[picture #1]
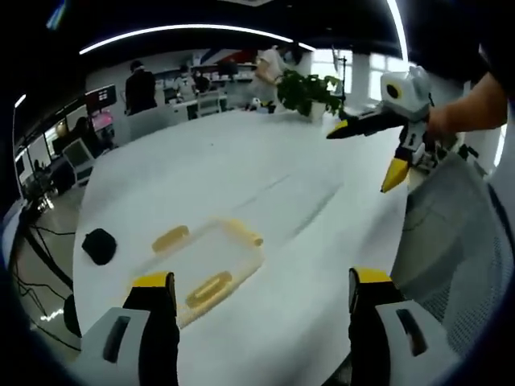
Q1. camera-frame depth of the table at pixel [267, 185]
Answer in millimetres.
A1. approximately 353 mm

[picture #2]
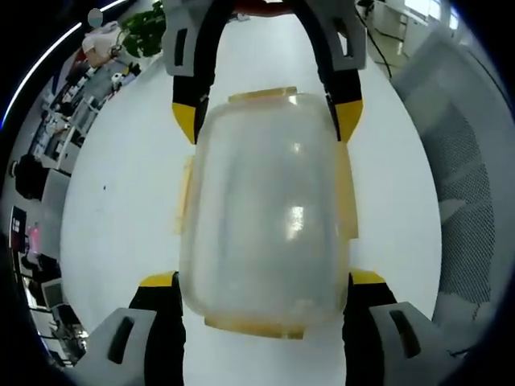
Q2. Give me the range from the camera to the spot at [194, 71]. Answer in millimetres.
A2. approximately 87 mm

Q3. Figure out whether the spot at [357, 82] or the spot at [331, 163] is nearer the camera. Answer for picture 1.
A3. the spot at [331, 163]

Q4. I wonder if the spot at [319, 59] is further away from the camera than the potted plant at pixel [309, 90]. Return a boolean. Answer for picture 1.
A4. true

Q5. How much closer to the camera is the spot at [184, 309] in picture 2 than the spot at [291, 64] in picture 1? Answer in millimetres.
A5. 1321 mm

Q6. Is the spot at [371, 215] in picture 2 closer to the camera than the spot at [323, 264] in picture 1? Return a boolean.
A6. true

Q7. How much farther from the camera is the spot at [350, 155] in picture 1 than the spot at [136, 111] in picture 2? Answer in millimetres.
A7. 153 mm

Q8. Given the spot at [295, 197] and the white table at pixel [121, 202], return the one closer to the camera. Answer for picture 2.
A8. the spot at [295, 197]

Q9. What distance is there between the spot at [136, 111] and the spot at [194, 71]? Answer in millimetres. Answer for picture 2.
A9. approximately 408 mm

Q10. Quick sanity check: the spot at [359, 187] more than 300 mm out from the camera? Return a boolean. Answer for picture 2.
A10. false

